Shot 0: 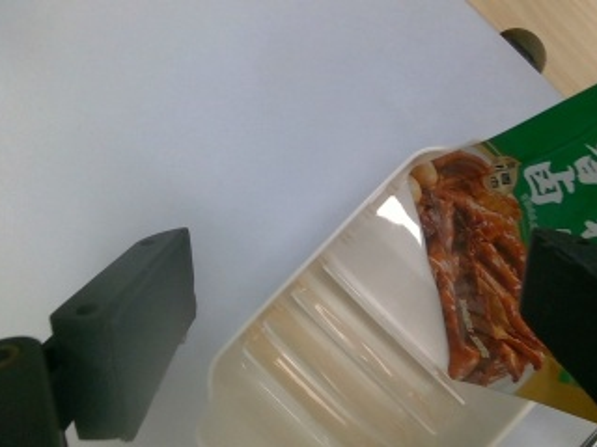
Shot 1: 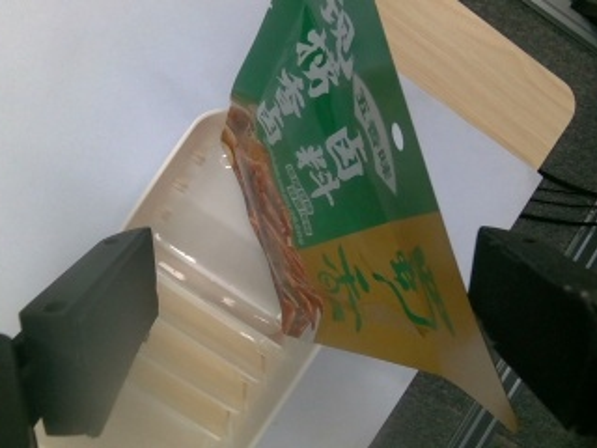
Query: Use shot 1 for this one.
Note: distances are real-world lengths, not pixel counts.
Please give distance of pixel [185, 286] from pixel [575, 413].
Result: 11.0 inches
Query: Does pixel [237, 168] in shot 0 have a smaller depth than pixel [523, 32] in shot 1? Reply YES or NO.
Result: YES
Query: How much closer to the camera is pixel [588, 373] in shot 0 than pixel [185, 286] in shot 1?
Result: 9.6 inches
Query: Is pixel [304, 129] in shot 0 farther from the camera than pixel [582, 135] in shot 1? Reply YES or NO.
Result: NO
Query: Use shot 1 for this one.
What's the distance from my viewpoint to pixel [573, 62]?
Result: 42.3 inches
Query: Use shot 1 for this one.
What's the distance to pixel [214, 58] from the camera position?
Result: 12.5 inches
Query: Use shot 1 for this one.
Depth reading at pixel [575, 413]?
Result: 2.7 inches
